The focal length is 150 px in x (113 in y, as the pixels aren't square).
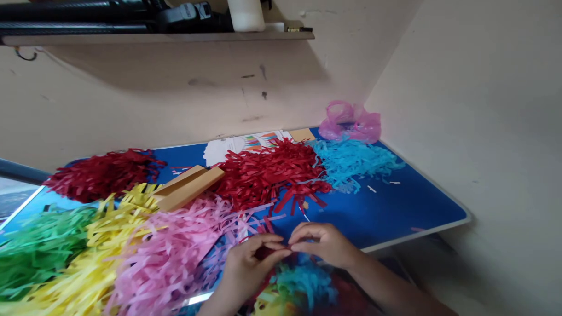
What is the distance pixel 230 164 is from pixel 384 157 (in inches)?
19.77

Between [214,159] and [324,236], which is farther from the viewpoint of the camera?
[214,159]

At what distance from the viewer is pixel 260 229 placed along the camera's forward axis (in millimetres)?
365

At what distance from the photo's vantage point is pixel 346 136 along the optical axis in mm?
508

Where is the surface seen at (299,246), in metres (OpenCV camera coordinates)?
(0.033, 0.203, 0.251)

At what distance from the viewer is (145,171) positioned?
505 mm

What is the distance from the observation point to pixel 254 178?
455 millimetres

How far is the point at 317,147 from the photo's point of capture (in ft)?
1.719

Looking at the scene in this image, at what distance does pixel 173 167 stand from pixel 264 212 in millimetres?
392

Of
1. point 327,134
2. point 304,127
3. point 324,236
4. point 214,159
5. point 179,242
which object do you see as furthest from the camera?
point 304,127

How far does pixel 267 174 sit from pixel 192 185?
0.668 ft

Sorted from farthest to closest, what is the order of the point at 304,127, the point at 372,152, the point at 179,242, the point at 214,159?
the point at 304,127 > the point at 214,159 > the point at 372,152 > the point at 179,242

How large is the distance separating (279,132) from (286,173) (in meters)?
0.293

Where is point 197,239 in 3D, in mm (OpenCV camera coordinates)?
(-199, 260, 358)

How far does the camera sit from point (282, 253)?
23.9 cm

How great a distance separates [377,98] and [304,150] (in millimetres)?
391

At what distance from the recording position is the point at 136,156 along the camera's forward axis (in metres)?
0.541

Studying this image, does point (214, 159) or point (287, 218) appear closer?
point (287, 218)

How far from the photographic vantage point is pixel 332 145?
1.855 ft

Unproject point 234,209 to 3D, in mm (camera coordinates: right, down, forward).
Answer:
(-127, 187, 406)

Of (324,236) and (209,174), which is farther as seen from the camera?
(209,174)

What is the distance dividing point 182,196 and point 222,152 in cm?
26.1

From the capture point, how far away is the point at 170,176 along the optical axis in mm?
505
